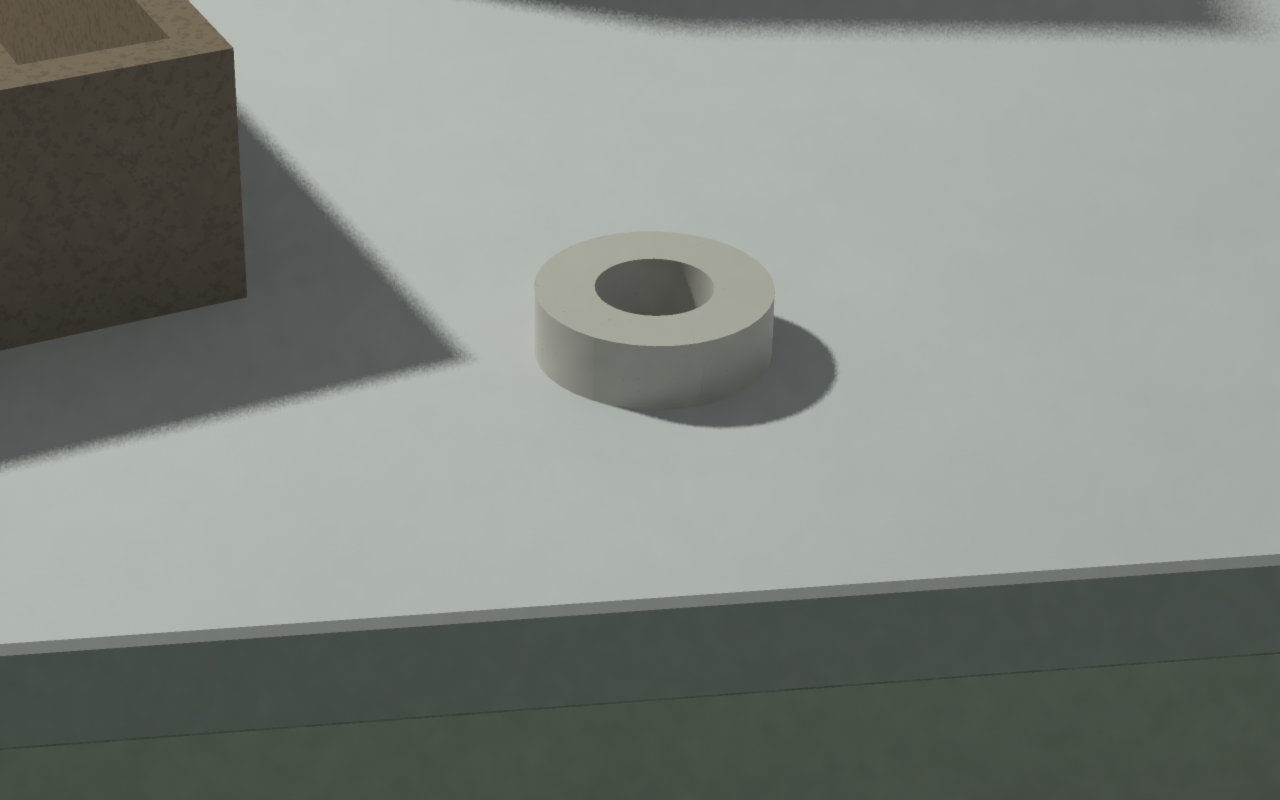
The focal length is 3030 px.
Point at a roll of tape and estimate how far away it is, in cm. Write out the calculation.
Pixel: (653, 320)
Edge pixels: (534, 320), (773, 320)
Size in pixels = 773 - 534 = 239 px
Actual size: about 6.3 cm
Distance = focal length * actual size / size in pixels = 3030 * 6.3 / 239 = 79.9 cm
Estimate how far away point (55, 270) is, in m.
0.807
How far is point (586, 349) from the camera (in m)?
0.787
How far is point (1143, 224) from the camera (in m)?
0.887
